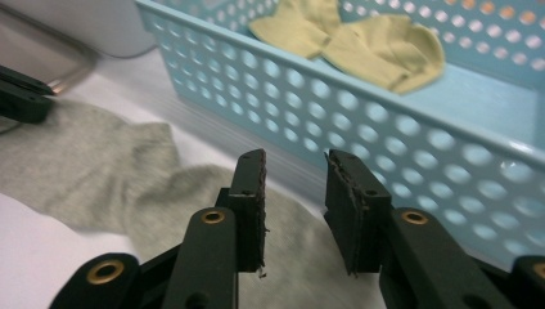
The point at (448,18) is 1.5 inches above the tabletop.
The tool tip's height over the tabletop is 2.7 inches.
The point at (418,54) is 0.8 inches above the tabletop.
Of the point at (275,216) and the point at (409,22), the point at (409,22) is higher.
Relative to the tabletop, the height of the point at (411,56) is 0.7 inches.
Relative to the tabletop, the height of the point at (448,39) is 0.8 inches.
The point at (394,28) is 0.9 inches above the tabletop.
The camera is 6.4 inches above the tabletop.
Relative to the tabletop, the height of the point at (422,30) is 1.1 inches.
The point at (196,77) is 1.3 inches above the tabletop.
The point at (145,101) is 0.0 inches above the tabletop.
